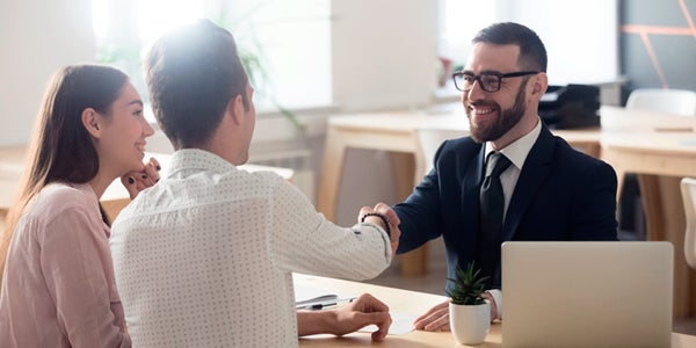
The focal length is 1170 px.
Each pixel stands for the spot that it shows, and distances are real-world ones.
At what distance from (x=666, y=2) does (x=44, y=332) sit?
18.5 ft

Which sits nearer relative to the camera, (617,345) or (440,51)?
(617,345)

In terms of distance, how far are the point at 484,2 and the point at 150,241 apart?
5760mm

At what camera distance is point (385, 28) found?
6168mm

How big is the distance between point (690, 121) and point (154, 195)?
3.93 meters

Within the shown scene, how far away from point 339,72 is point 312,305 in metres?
3.64

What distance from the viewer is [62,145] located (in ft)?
8.09

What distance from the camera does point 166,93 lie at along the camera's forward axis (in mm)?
1941

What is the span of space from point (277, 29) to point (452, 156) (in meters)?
3.14

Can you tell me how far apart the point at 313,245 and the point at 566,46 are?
5.98 m

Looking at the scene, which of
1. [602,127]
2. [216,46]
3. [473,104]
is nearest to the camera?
[216,46]

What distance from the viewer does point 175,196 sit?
1936 millimetres

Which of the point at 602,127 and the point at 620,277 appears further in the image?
the point at 602,127

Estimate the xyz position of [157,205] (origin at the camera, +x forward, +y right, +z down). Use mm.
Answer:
(1948, -318, 53)

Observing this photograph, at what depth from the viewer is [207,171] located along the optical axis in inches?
76.3

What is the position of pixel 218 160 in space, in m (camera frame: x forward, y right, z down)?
(1.94, -0.22, -0.02)

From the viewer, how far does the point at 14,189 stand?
364 centimetres

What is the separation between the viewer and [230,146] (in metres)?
1.96

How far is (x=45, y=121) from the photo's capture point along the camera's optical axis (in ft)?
8.11

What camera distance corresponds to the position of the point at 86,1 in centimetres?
477

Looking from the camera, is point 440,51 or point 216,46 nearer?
point 216,46

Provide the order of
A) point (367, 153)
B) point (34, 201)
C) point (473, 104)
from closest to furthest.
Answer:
point (34, 201), point (473, 104), point (367, 153)

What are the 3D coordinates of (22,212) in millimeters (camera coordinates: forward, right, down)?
(2439, -679, 81)
